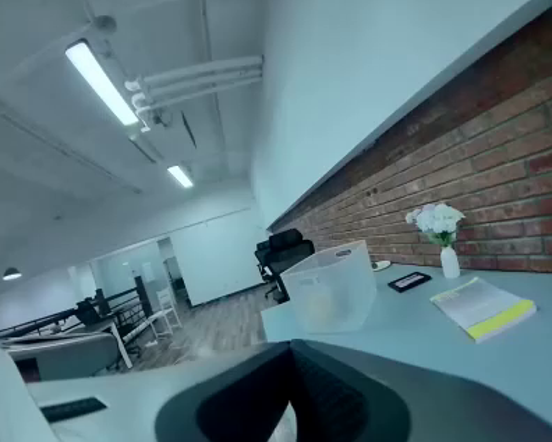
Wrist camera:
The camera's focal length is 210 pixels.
Q1. What distance separates pixel (152, 81) from the camera? I need it in m.
A1. 1.57 m

Q2. Tell me the distance from the camera to the basket. I need it in m.
A2. 0.60 m

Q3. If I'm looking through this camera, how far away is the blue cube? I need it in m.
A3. not in frame

